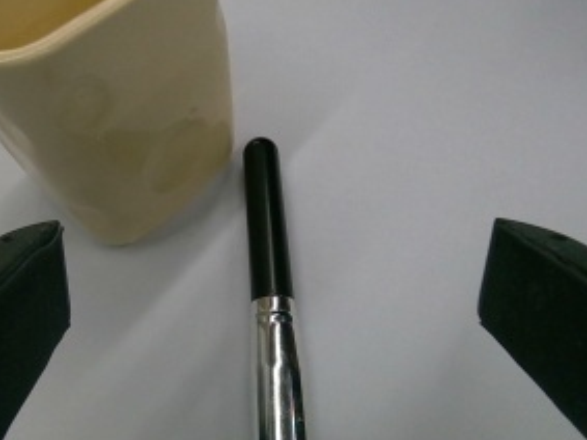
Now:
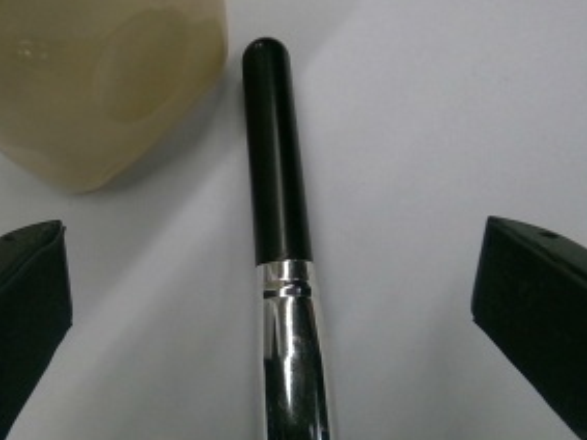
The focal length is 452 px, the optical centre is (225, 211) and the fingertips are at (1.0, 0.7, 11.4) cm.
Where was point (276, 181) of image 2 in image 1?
[267, 239]
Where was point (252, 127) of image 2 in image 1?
[249, 200]
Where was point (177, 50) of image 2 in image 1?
[199, 146]
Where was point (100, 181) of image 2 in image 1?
[134, 237]
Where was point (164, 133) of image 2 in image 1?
[183, 205]
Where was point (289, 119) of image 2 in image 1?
[278, 196]
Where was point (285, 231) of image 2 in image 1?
[274, 274]
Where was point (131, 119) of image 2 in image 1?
[162, 191]
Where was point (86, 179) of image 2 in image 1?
[123, 234]
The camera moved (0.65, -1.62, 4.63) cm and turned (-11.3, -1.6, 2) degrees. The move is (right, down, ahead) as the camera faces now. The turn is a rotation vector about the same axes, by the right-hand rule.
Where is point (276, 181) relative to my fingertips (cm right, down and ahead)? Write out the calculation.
In image 1: (267, 239)
Lens distortion: small
With the camera's turn undone = (267, 239) rotated by (11.3, 1.6, -2) degrees = (280, 148)
Parallax in y = 148 − 181 = -33 px
Pixels from centre = 148 − 211 = -63 px
Depth = (focal length × move down − pixels from centre × move ahead) ÷ parallax = (452 × (-1.62) − (-63) × 4.63) ÷ (-33) = (-732.24 − (-291.69)) ÷ (-33) = -440.55 ÷ (-33) = 13.3 cm
Right of the camera = (x − centre x) × depth ÷ focal length = (276 − 225) × 13.3 ÷ 452 = 1.5 cm
Down from the camera = (y − centre y) × depth ÷ focal length = (181 − 211) × 13.3 ÷ 452 = -0.9 cm
Offset = (right, down, depth) − fingertips = (1.5, -0.9, 13.3) − (1.0, 0.7, 11.4) = (0.5, -1.6, 1.9) cm
Between the fingers? no
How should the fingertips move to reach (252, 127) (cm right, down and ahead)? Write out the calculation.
In image 1: (249, 200)
Lens distortion: small
With the camera's turn undone = (249, 200) rotated by (11.3, 1.6, -2) degrees = (260, 108)
Parallax in y = 108 − 127 = -19 px
Pixels from centre = 108 − 211 = -103 px
Depth = (focal length × move down − pixels from centre × move ahead) ÷ parallax = (452 × (-1.62) − (-103) × 4.63) ÷ (-19) = (-732.24 − (-476.89)) ÷ (-19) = -255.35 ÷ (-19) = 13.4 cm
Right of the camera = (x − centre x) × depth ÷ focal length = (252 − 225) × 13.4 ÷ 452 = 0.8 cm
Down from the camera = (y − centre y) × depth ÷ focal length = (127 − 211) × 13.4 ÷ 452 = -2.5 cm
Offset = (right, down, depth) − fingertips = (0.8, -2.5, 13.4) − (1.0, 0.7, 11.4) = (-0.2, -3.2, 2.0) cm
Between the fingers? no
